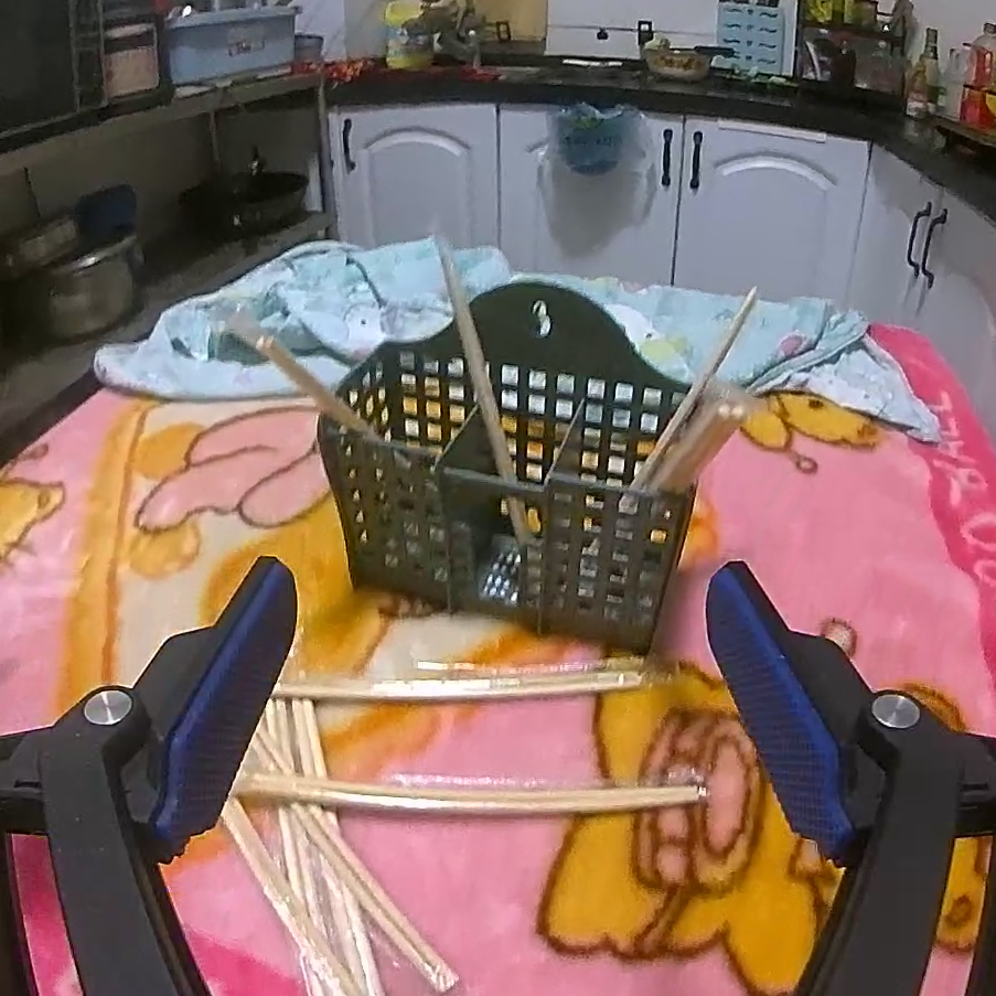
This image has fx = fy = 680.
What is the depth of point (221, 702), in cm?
8.1
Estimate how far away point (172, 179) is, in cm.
151.8
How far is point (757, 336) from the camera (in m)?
0.583
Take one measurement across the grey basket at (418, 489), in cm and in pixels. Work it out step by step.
Actual size ~ 17.5 cm
Edges: (469, 610), (551, 285)
Apparent size = sqrt((551 - 469)**2 + (610 - 285)**2) = 335 px
